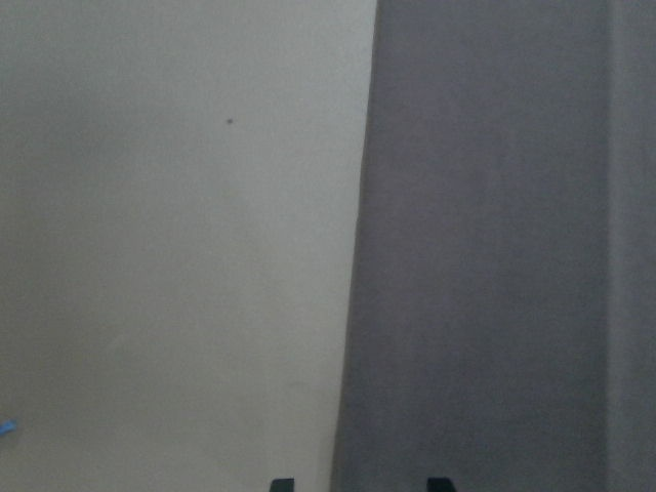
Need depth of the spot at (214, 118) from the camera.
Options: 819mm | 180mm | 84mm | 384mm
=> 180mm
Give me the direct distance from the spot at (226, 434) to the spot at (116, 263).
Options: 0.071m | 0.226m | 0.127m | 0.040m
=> 0.071m
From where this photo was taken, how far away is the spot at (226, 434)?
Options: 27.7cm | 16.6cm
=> 16.6cm
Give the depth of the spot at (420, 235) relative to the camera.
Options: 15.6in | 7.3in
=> 7.3in
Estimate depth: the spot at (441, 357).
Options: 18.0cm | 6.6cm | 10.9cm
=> 18.0cm
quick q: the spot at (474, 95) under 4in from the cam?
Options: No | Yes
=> No
